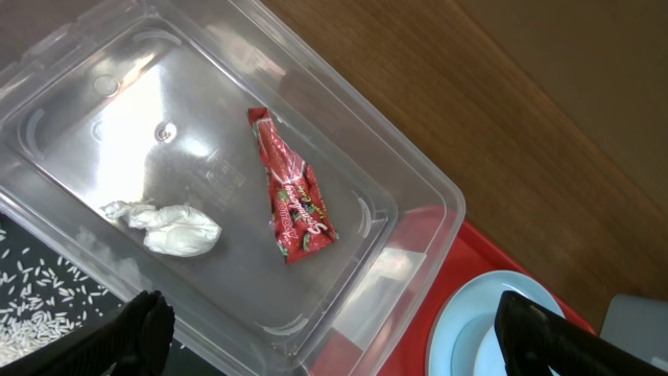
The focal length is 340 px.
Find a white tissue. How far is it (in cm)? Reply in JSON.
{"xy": [182, 231], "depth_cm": 24.7}
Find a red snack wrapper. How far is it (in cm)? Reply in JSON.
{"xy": [305, 231], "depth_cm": 29.6}
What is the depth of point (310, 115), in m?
0.31
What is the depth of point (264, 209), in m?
0.30
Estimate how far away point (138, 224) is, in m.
0.25
